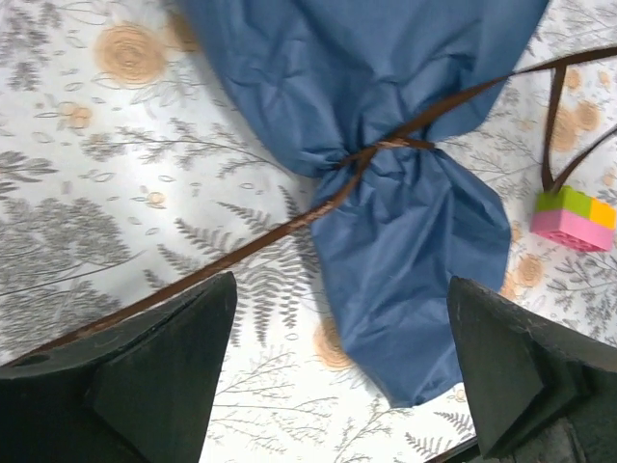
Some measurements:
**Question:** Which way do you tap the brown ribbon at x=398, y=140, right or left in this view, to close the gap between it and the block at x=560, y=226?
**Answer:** right

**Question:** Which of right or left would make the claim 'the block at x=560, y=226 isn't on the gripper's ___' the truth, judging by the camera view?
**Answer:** left

